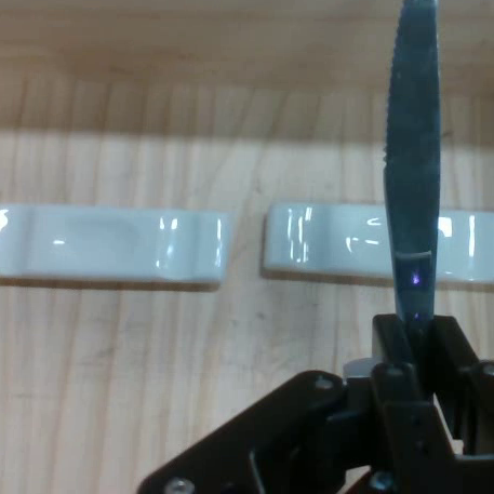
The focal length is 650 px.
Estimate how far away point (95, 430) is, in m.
0.272
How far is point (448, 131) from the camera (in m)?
0.313
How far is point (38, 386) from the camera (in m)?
0.276
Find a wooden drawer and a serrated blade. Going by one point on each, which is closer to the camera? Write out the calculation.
Wooden drawer: at (226, 93), depth ≈ 31.4 cm
Serrated blade: at (413, 139), depth ≈ 17.5 cm
Comparison: 17.5 < 31.4
Closer to the camera: serrated blade
